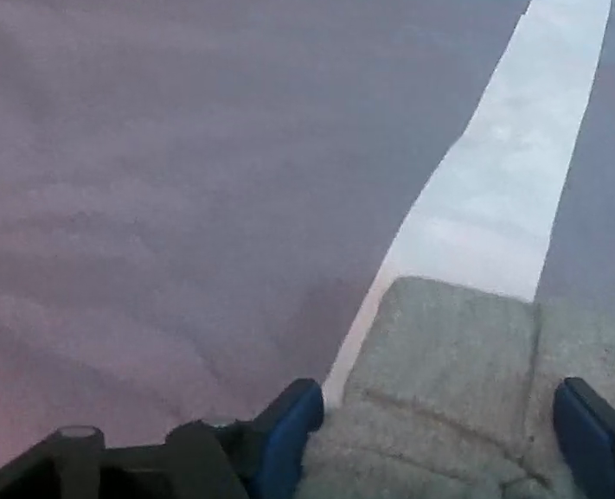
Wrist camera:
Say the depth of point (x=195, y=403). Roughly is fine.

18 centimetres

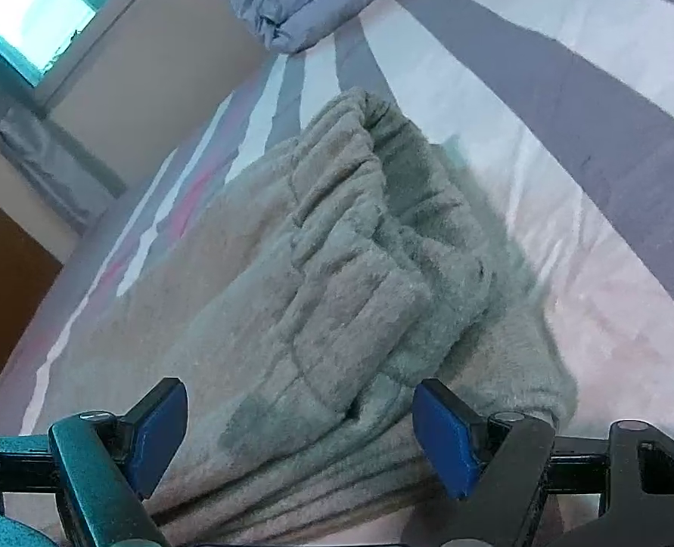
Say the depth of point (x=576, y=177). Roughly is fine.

20 centimetres

